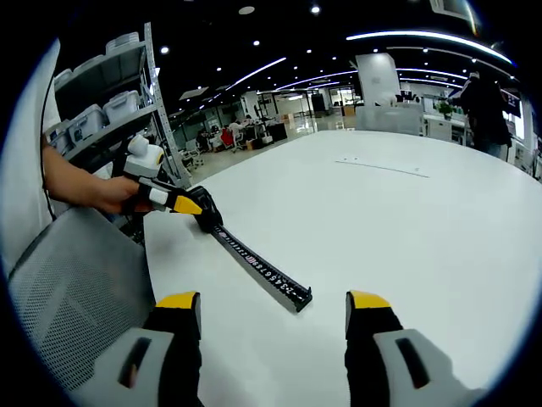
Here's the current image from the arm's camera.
Q: Which lies at a shorter distance from the camera: the surface at (222,164) or the surface at (299,226)? Format: JSON
A: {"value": "surface at (299,226)"}
Q: Tell me which of the surface at (301,351) and the surface at (348,103) is more distant from the lens. Format: JSON
A: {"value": "surface at (348,103)"}
Q: Which of the surface at (304,327) and the surface at (251,112) is the camera farther from? Format: JSON
A: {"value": "surface at (251,112)"}
Q: how far away is the surface at (385,153) from the camera in this shot
(in mm) Format: JSON
A: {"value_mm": 517}
Q: Give an estimate of the distance between the surface at (301,351) and the surface at (251,112). (in mm) Format: JSON
A: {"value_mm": 6538}
